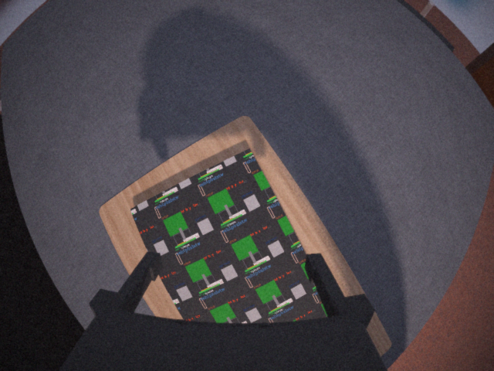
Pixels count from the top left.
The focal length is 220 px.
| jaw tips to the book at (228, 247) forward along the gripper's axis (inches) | 3.3 |
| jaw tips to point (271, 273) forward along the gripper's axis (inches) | 2.8 |
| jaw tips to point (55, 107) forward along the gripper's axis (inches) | 7.2 |
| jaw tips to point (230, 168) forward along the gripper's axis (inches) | 4.8 |
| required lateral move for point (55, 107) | left |
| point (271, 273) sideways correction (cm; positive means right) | +3.8 |
